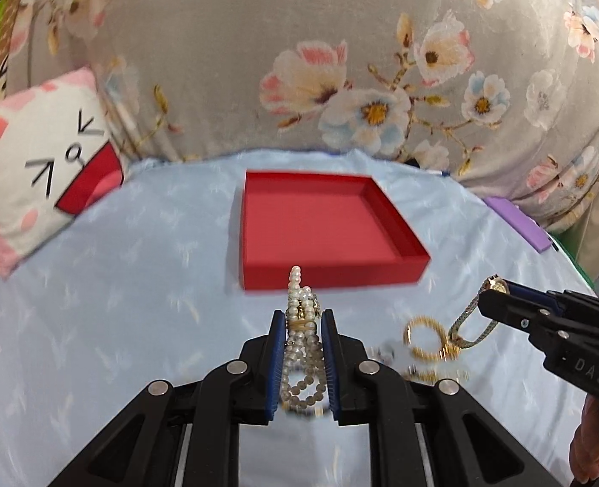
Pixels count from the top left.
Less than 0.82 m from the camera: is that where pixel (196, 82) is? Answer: Yes
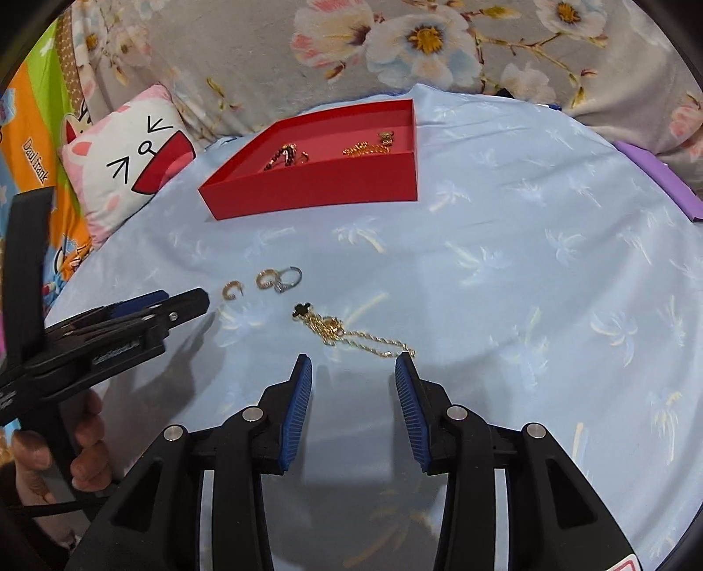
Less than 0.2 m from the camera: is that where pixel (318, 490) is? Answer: Yes
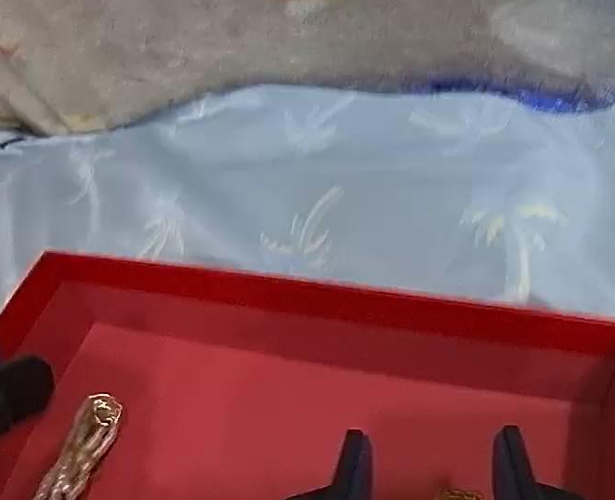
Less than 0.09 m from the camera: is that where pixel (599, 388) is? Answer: No
